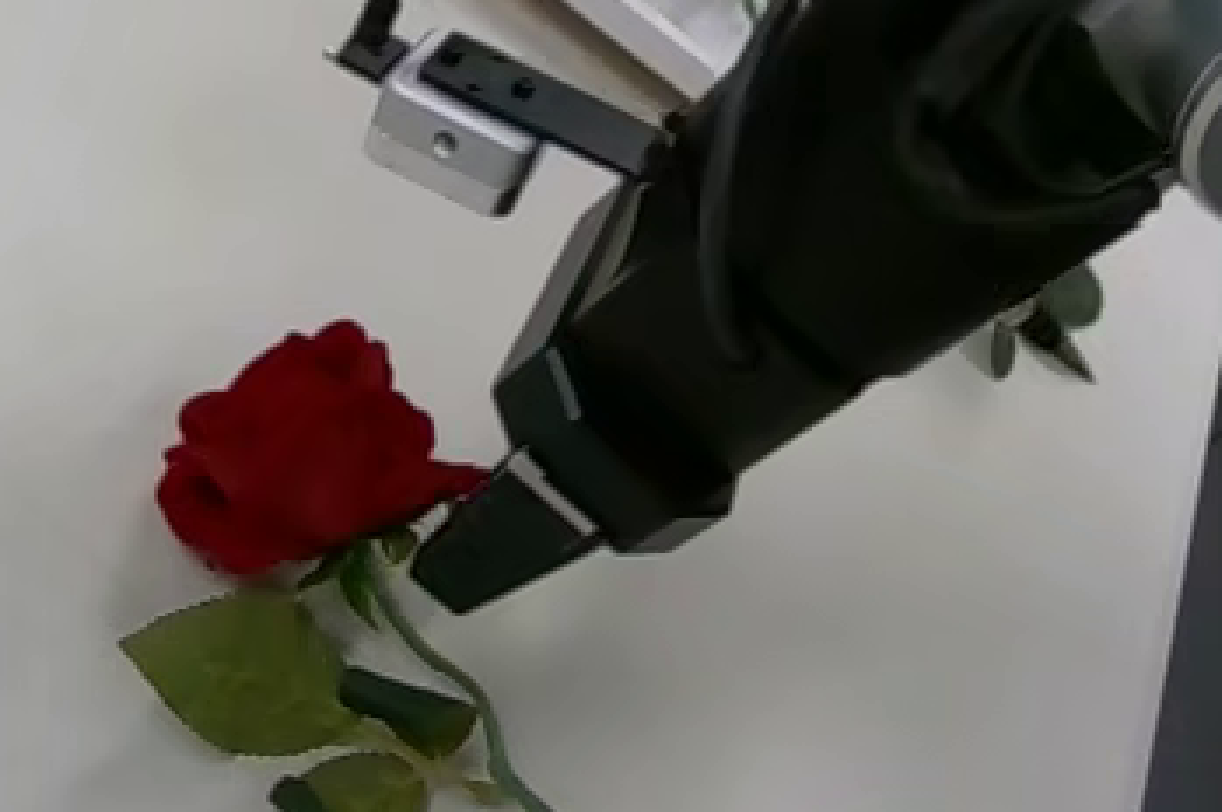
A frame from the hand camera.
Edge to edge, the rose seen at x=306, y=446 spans 8 cm.
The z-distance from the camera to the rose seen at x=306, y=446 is 40 cm.
